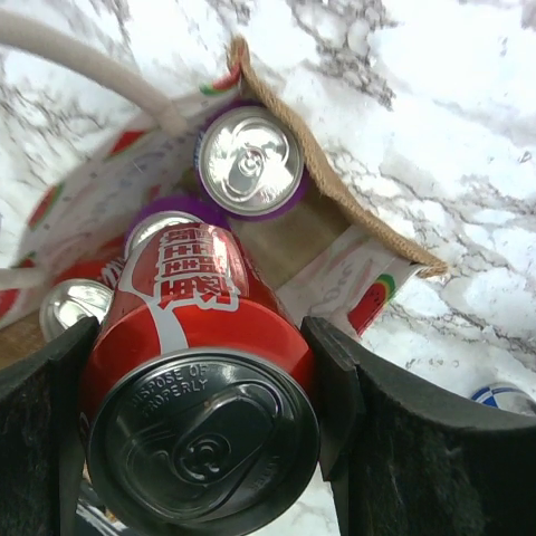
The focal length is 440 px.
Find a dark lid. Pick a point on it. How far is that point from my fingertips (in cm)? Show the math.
Where the fingertips would meet: at (204, 324), depth ~ 14.9 cm
Dark lid: at (206, 438), depth ~ 9.6 cm
Forward = object depth - fingertip depth = 9.6 - 14.9 = -5.3 cm
Right of the fingertips ~ 0.3 cm
Down from the fingertips ~ 1.9 cm
Distance = sqrt(forward**2 + right**2 + down**2) = sqrt((-5.3)**2 + 0.3**2 + 1.9**2) = 5.6 cm
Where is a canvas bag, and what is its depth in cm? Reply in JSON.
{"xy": [323, 254], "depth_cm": 33.4}
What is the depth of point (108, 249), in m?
0.274
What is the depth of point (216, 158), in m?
0.227
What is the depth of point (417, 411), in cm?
7.0
